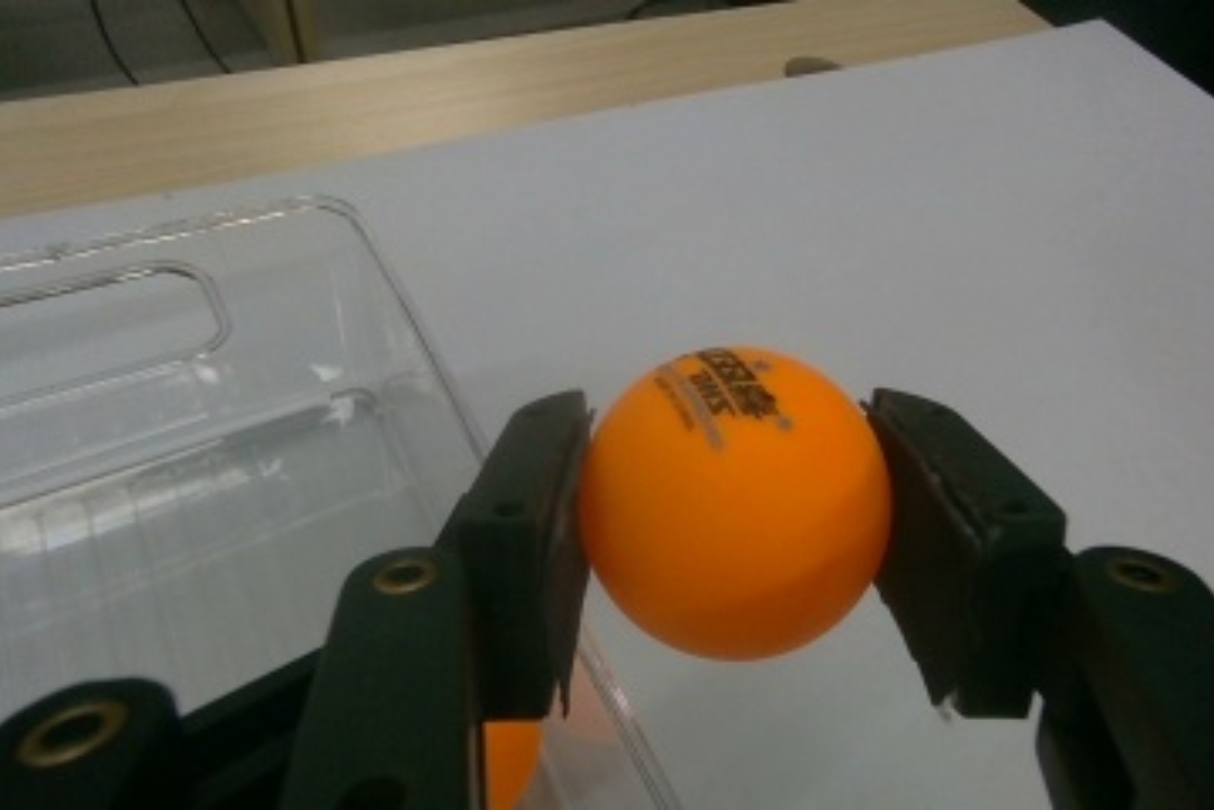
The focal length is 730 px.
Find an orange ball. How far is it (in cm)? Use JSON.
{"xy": [733, 487], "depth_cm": 6.8}
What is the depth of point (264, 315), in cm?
20.1
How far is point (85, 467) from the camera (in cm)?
20.5
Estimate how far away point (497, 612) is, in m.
0.072
